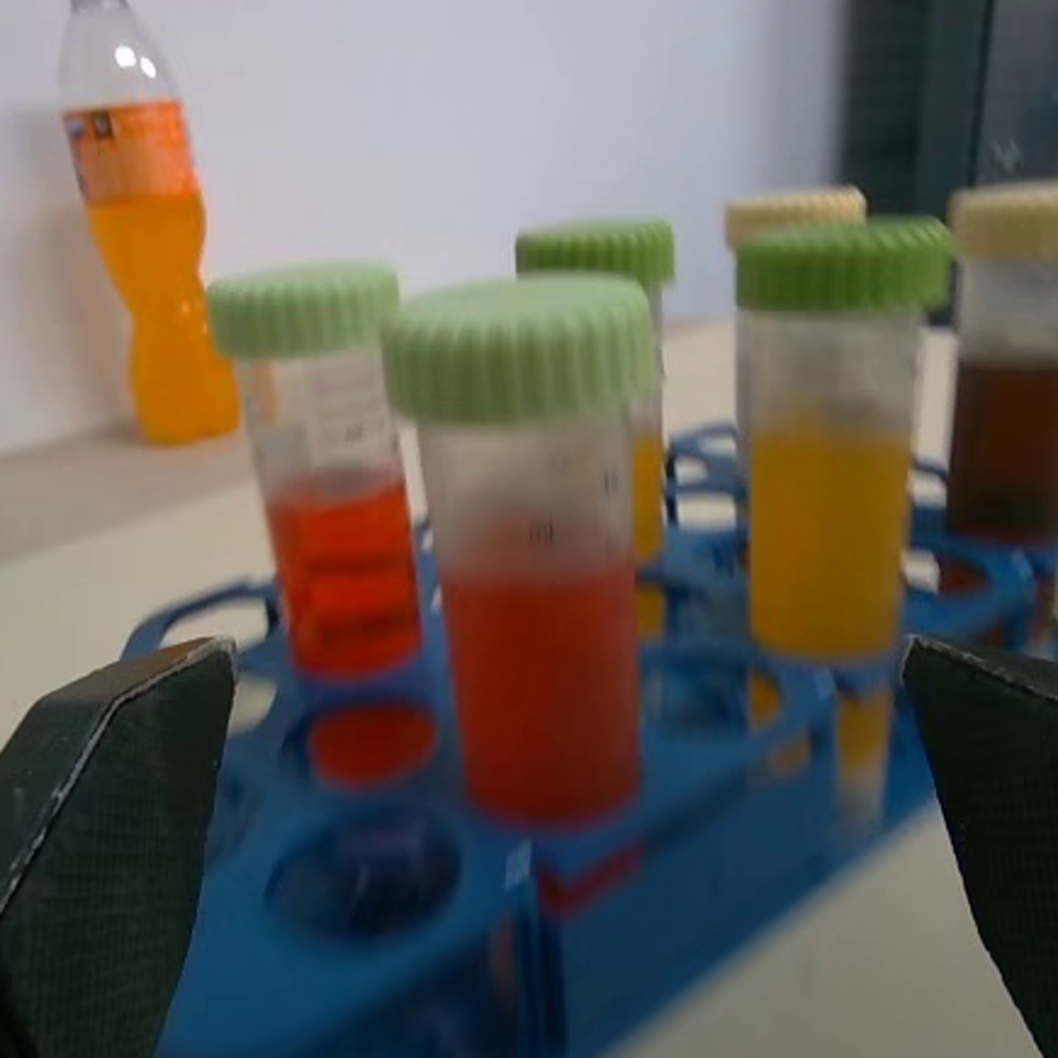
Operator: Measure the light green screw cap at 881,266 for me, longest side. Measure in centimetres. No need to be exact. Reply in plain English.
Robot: The object referred to as the light green screw cap at 881,266 is roughly 3 cm long.
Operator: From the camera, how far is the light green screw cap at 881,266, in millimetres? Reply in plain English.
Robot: From where the picture was taken, the light green screw cap at 881,266 is about 148 mm away.
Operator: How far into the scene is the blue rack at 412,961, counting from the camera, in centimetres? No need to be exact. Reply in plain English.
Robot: In camera coordinates, the blue rack at 412,961 has a depth of 13 cm.
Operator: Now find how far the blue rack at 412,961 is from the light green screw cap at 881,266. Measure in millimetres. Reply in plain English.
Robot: The distance of the light green screw cap at 881,266 from the blue rack at 412,961 is about 124 mm.
